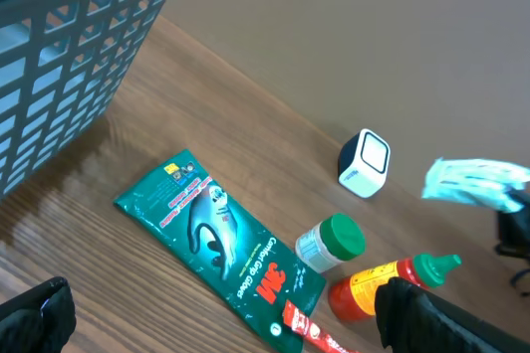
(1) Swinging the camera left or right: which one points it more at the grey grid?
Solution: left
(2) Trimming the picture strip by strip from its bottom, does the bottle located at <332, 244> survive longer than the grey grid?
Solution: no
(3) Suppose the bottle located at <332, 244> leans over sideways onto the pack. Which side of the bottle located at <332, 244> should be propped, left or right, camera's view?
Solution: left
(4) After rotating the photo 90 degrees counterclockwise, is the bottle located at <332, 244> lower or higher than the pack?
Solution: higher
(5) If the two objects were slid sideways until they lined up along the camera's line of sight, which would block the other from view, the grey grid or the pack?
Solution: the grey grid
